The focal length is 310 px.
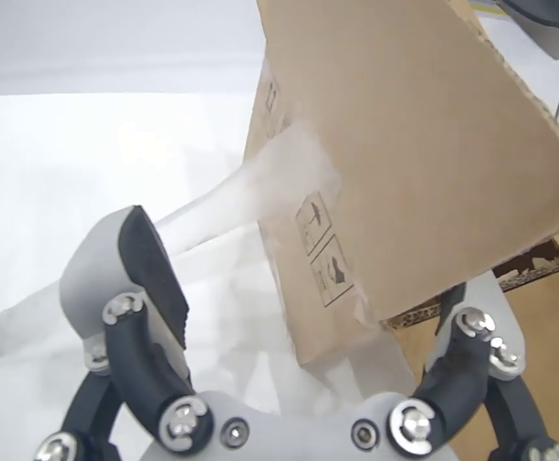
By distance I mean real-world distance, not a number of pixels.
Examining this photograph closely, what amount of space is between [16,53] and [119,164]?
138.4 cm

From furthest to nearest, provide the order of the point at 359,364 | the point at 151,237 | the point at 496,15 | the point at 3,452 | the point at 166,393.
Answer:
the point at 496,15 → the point at 359,364 → the point at 3,452 → the point at 151,237 → the point at 166,393

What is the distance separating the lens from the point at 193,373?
273mm

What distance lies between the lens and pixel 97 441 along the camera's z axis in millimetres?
77

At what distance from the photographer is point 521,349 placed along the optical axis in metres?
0.080

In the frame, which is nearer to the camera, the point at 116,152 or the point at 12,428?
the point at 12,428

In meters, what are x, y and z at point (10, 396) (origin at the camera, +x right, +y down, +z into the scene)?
(-0.206, 0.127, 0.238)

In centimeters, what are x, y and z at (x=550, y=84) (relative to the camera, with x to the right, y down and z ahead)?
(211.6, -114.4, 217.4)

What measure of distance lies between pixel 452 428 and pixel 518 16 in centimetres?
15.2

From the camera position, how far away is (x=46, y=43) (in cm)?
125.9

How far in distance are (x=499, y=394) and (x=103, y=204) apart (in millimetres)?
356

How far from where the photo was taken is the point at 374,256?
0.457ft

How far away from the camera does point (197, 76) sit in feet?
4.465

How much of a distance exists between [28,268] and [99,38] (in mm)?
1490

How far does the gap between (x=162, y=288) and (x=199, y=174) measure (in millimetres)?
286

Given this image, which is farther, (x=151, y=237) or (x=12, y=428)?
(x=12, y=428)

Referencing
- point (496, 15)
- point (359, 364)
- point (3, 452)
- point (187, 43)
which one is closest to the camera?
point (3, 452)

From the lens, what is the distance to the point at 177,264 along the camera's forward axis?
1.037ft

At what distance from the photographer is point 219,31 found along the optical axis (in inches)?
60.40

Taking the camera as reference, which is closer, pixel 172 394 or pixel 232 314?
pixel 172 394

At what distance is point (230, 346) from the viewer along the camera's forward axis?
290 millimetres

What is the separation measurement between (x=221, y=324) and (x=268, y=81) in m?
0.219

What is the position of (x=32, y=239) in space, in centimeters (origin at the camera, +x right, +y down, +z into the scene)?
(-23.3, 0.8, 29.6)
